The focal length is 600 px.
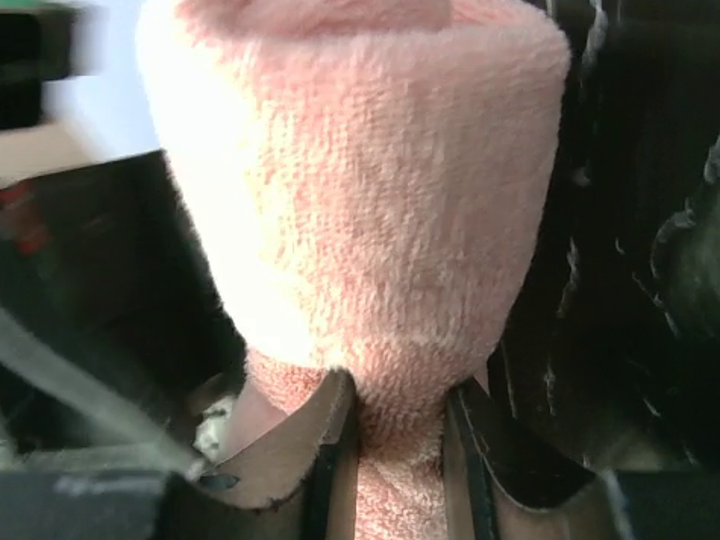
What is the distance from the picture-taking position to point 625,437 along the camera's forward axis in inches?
4.63

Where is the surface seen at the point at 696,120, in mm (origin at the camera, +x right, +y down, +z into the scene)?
(54, -24, 91)

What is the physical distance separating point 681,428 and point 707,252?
0.03 m

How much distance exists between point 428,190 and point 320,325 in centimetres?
3.8

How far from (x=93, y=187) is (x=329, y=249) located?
0.380 feet

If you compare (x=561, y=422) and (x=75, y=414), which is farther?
(x=75, y=414)

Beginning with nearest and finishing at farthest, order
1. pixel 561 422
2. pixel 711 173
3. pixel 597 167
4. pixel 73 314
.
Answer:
pixel 711 173 → pixel 597 167 → pixel 561 422 → pixel 73 314

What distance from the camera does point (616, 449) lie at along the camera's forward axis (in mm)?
121

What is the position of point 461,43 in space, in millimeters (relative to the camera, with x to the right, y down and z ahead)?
(16, -36, 95)

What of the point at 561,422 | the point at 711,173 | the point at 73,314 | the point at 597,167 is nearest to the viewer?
the point at 711,173

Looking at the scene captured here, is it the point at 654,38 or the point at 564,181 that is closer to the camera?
the point at 654,38

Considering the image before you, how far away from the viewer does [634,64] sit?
10.2 cm

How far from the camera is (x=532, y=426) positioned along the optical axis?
5.93 inches

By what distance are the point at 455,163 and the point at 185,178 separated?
50mm

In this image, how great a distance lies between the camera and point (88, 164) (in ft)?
0.64

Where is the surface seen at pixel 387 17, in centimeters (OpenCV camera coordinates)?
(0.5, -4.4, 10.5)

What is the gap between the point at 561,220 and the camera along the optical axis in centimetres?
12.7

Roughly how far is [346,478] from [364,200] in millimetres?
45

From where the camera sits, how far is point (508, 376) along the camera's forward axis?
15.8 cm

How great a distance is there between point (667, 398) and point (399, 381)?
5.3cm

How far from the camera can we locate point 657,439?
10.9 centimetres

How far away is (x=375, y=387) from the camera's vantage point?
127 millimetres

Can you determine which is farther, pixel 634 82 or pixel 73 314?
pixel 73 314
